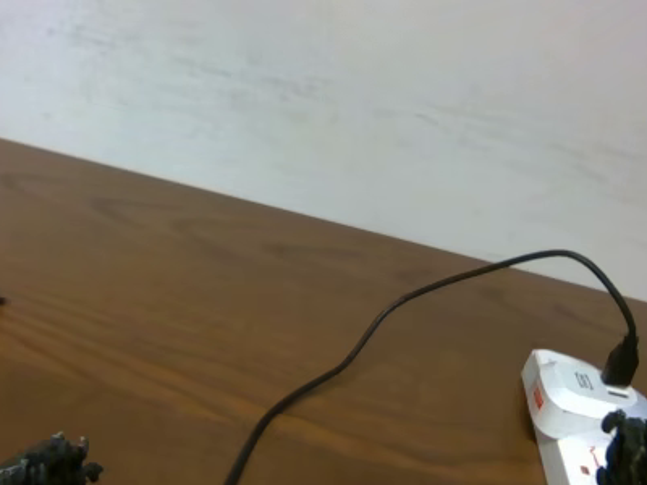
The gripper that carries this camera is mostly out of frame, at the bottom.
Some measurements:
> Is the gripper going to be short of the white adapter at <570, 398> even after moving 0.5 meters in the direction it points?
nope
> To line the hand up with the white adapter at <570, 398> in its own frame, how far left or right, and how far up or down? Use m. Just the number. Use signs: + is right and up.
0.149, -0.127
